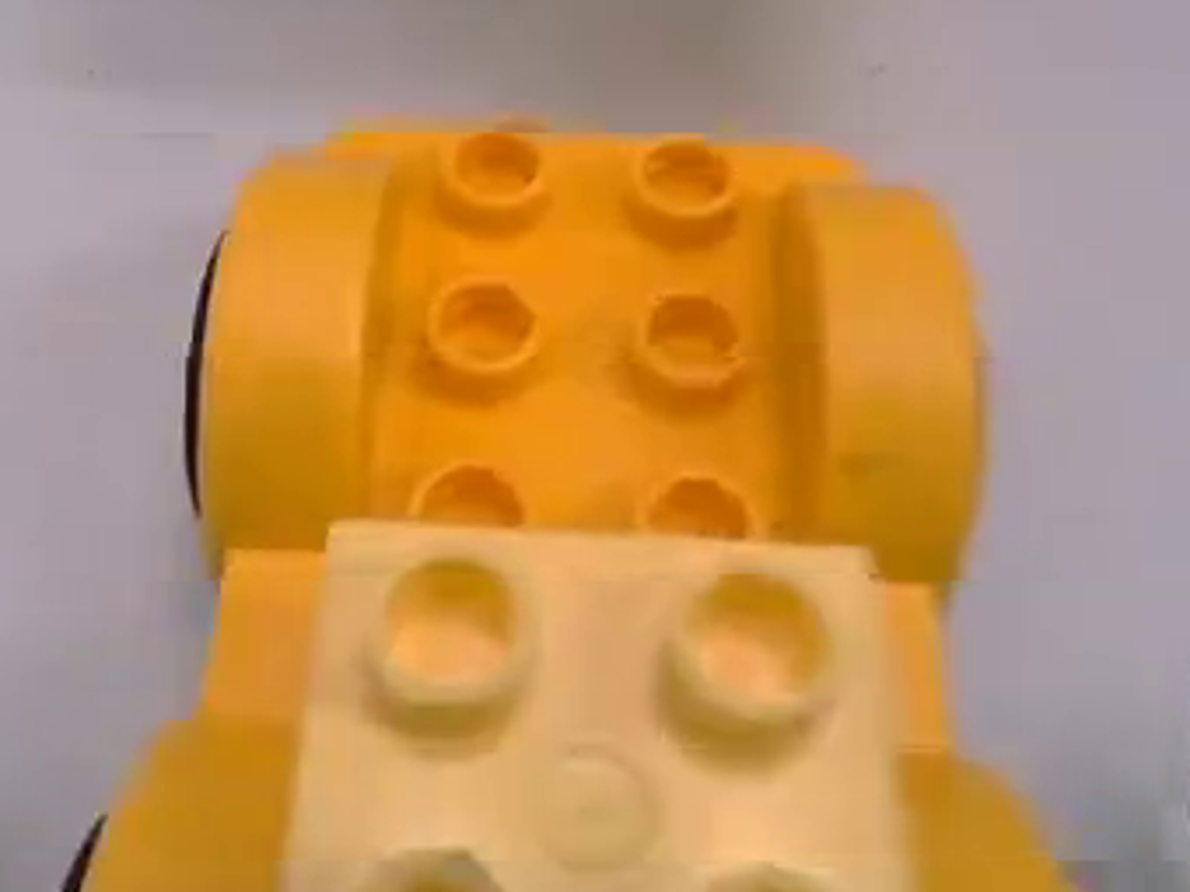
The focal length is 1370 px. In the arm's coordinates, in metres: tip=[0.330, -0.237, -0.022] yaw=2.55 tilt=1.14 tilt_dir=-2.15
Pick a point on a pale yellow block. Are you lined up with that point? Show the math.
Pale yellow block: at (596, 806)
Where the gripper would land if it went straight down: (530, 753)
Gap right in the picture ~ 0.004 m
Gap up in the picture ~ -0.011 m
Picture right, in the arm's axes = (cos(yaw), sin(yaw)) = (cos(2.55), sin(2.55)) = (-0.830, 0.558)
Picture up, in the arm's axes = (-sin(yaw), cos(yaw)) = (-0.558, -0.830)
Move = gap right * picture right + gap up * picture up = 0.004 * (-0.830, 0.558) + (-0.011) * (-0.558, -0.830) = (0.003, 0.011) m
Target = tip + move = (0.330, -0.237) + (0.003, 0.011) = (0.333, -0.226) m
Distance to move = sqrt(0.003**2 + 0.011**2) = 0.011 m
Lined up (within 0.02 m)? 0.011 < 0.02, so yes
